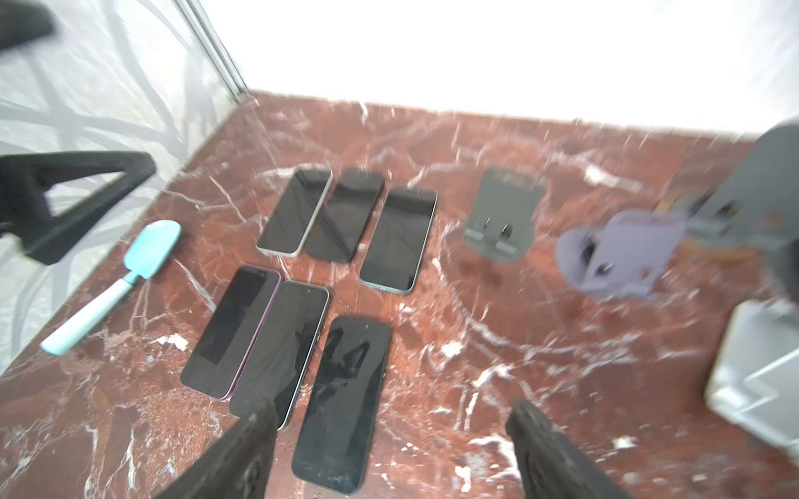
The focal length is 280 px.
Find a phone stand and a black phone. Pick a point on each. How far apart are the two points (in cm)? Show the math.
Phone stand: pixel (611, 260), depth: about 26.5 cm
Black phone: pixel (342, 219), depth: about 39.9 cm
Difference across the image: about 28.1 cm
Depth difference = 39.9 - 26.5 = 13.4 cm
Distance = sqrt(difference across the image^2 + depth difference^2) = sqrt(28.1^2 + 13.4^2) = 31.1 cm
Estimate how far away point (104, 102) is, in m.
0.47
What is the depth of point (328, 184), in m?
0.43
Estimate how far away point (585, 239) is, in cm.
33.2
